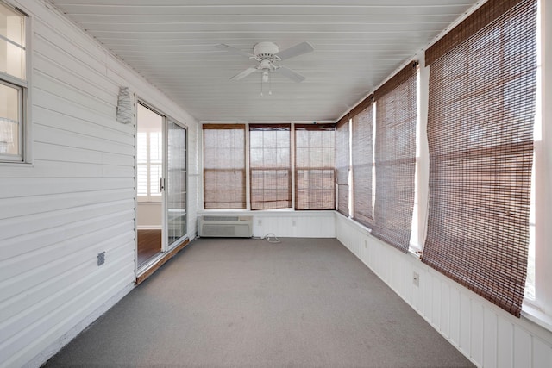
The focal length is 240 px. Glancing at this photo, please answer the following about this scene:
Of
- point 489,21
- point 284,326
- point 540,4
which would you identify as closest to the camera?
point 540,4

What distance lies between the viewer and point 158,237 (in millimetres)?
5027

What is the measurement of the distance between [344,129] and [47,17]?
4125 millimetres

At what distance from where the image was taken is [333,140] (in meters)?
5.18

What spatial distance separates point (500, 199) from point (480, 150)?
35 cm

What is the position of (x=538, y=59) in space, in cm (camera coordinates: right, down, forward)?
(144, -68, 129)

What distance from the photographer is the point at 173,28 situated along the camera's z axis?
200cm

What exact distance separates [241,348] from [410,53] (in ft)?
10.2

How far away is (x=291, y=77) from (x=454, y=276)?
2.20 m

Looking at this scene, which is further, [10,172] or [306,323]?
[306,323]

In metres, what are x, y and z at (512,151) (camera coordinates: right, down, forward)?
(1.38, -0.19, 1.39)

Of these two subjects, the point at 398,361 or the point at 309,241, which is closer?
the point at 398,361

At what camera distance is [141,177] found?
5.91 meters

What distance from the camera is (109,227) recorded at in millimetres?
2383

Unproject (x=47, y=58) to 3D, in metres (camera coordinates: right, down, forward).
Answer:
(-1.69, -0.93, 1.74)

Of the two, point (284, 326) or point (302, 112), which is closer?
point (284, 326)

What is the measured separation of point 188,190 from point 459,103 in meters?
4.26

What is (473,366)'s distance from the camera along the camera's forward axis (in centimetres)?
162

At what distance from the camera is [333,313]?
2.28 m

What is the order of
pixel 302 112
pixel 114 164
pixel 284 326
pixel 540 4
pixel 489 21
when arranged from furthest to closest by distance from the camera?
1. pixel 302 112
2. pixel 114 164
3. pixel 284 326
4. pixel 489 21
5. pixel 540 4

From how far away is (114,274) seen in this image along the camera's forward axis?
246 cm

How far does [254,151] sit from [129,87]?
2783mm

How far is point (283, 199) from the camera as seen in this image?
523 centimetres
